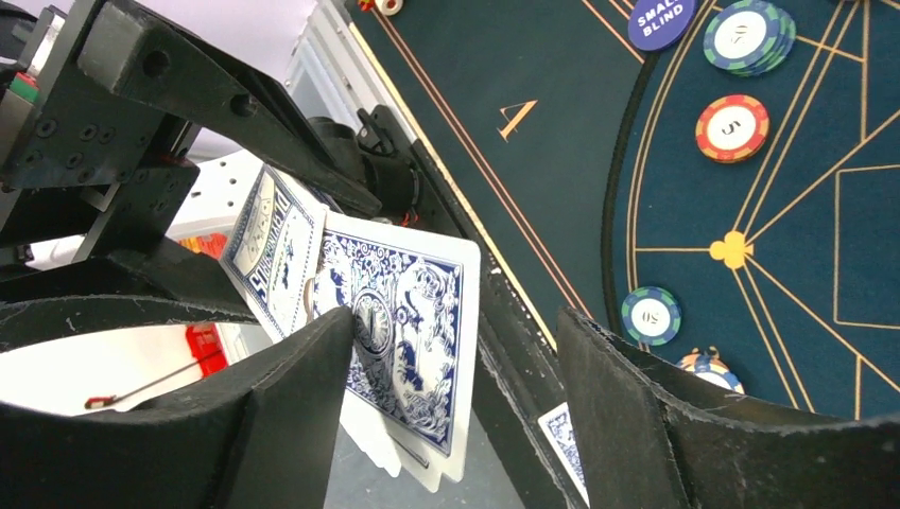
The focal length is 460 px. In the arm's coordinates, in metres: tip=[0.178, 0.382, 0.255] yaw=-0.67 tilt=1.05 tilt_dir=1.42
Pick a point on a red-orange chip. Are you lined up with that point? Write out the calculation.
Red-orange chip: at (732, 124)
Spot straight below the gripper: (452, 342)
Gap right in the picture ≈ 0.045 m
Gap up in the picture ≈ 0.115 m
Picture right, in the arm's axes = (cos(yaw), sin(yaw)) = (cos(-0.67), sin(-0.67)) = (0.784, -0.621)
Picture up, in the arm's axes = (-sin(yaw), cos(yaw)) = (0.621, 0.784)
Move = gap right × picture right + gap up × picture up = 0.045 × (0.784, -0.621) + 0.115 × (0.621, 0.784) = (0.107, 0.062) m
Target = tip + move = (0.178, 0.382) + (0.107, 0.062) = (0.285, 0.444) m
Length of the move = √(0.107² + 0.062²) = 0.124 m
Lined up (within 0.02 m)? 0.124 ≥ 0.02, so no
